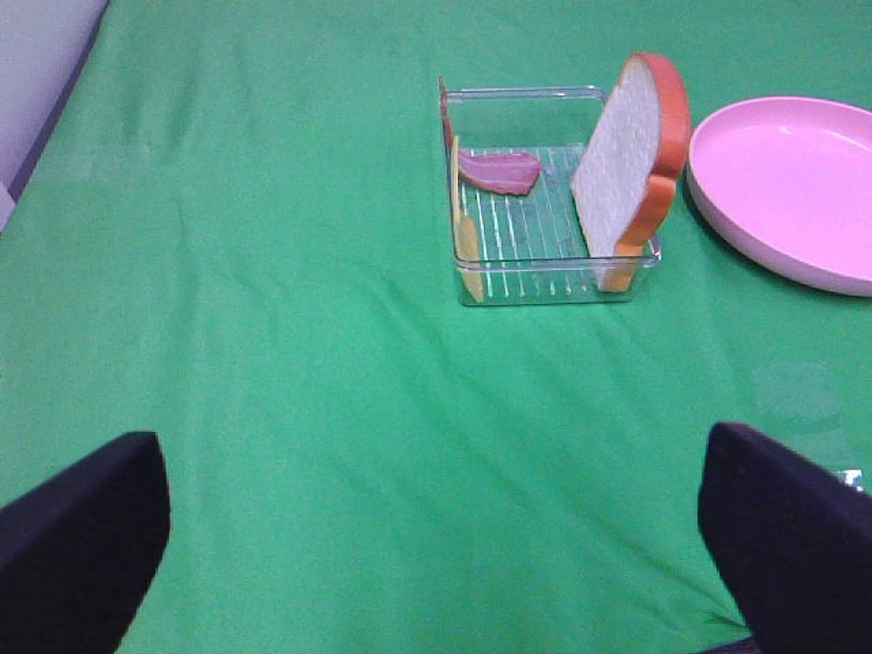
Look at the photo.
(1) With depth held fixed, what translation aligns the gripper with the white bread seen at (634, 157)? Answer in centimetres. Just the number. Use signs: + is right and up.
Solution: 12.8, 0.6
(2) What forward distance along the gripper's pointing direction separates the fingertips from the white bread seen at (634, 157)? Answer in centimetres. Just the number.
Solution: 31.5
